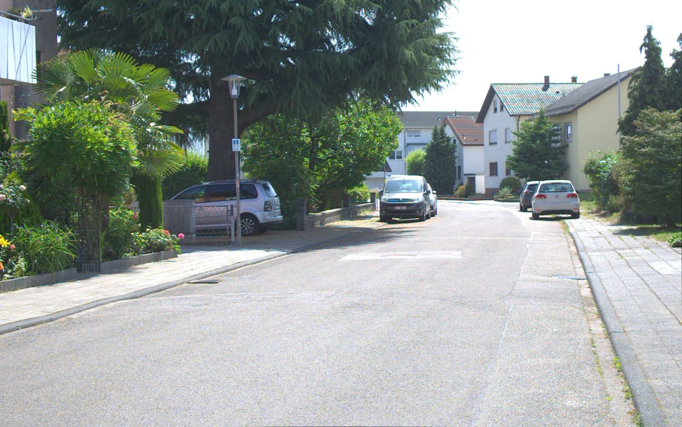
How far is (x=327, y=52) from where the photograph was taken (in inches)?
1312

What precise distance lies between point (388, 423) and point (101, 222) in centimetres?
1422

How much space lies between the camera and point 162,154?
23.4 m

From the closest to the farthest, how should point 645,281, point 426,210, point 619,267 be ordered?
1. point 645,281
2. point 619,267
3. point 426,210

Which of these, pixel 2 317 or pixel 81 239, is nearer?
pixel 2 317

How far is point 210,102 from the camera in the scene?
4184 cm

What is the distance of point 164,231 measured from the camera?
24.6m

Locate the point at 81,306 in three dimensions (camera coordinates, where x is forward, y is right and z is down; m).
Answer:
(15.84, -3.35, 1.26)

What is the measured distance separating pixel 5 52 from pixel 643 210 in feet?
71.0

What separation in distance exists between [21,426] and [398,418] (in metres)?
2.43

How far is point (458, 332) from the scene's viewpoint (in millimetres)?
12359

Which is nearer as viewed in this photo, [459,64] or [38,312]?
[38,312]

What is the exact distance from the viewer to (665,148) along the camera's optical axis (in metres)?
31.5

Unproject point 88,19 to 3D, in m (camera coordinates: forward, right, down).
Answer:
(36.82, -7.55, -5.69)

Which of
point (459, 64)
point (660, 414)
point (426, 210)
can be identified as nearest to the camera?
point (660, 414)

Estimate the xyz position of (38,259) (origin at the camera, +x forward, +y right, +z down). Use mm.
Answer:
(18939, -4664, 769)

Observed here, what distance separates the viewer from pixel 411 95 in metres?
35.9

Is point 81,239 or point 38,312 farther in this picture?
point 81,239

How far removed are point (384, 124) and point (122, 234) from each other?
2888 cm

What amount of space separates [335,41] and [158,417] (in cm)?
2852

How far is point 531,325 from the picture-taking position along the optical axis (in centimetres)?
1303

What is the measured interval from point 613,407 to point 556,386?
0.74 meters

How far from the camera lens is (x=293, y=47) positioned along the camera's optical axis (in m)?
33.7
